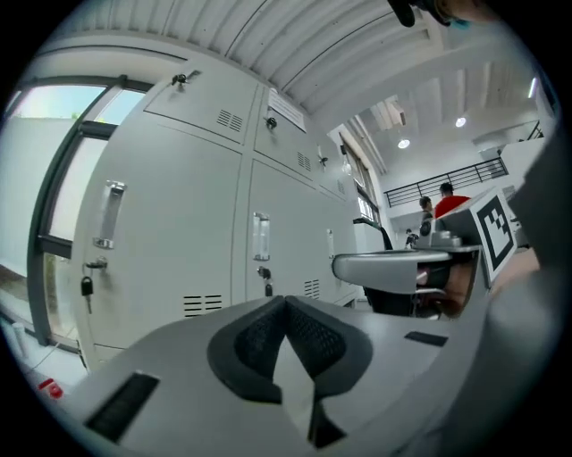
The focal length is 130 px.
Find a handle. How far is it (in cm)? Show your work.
Position in the image: (260, 236)
Edge pixels: (260, 261), (261, 212)
Size in the image = √((261 − 260)² + (261 − 212)²) = 49 px
Actual size ≈ 10.9 cm
Depth = focal length × actual size / size in the image = 130 × 10.9 / 49 = 28.9 cm
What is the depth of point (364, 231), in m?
0.622
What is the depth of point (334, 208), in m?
0.551
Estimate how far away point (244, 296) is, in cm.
24.2
